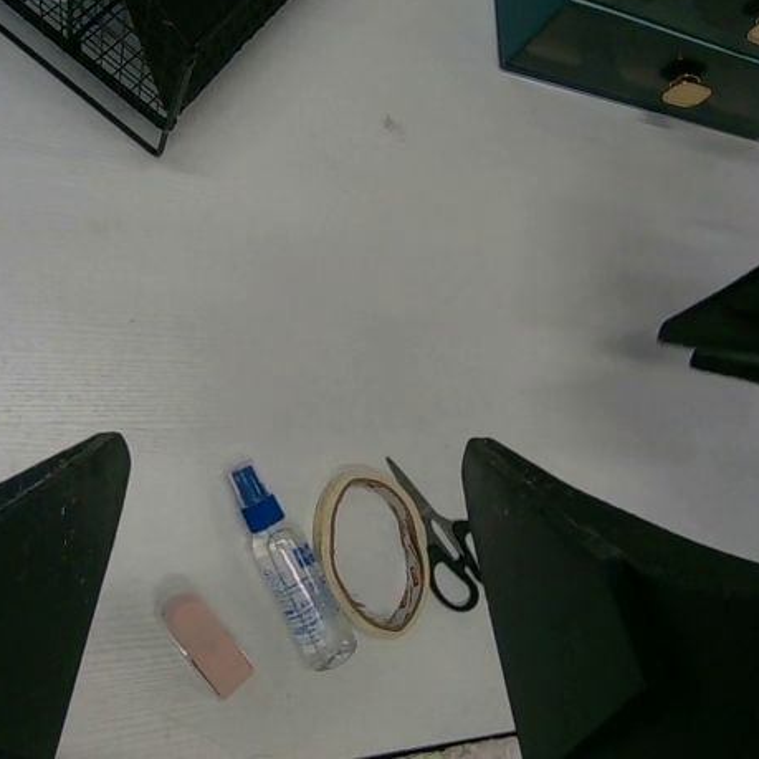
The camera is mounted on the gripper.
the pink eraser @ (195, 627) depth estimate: 34.2 cm
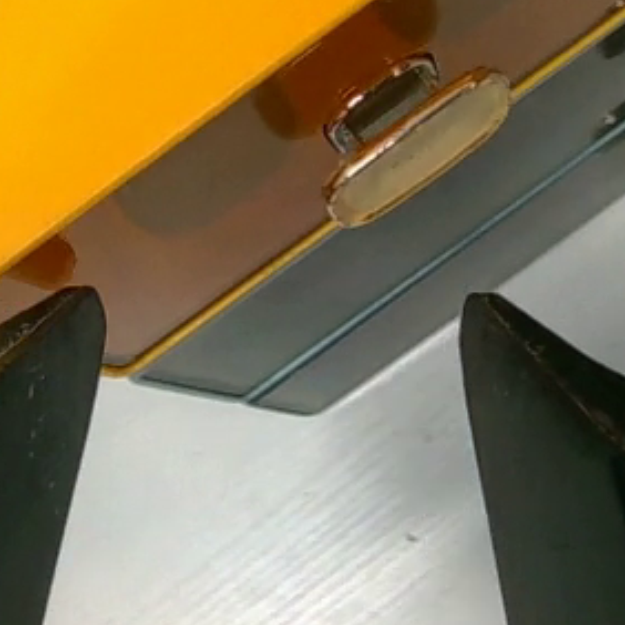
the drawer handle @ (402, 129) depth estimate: 14.3 cm
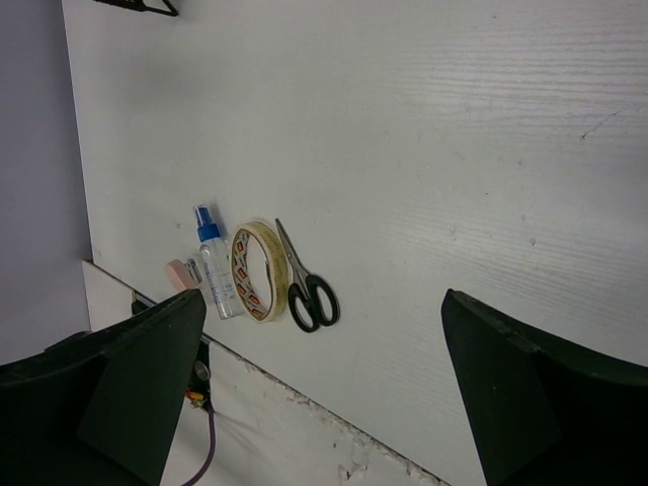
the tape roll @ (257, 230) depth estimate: 40.0 cm
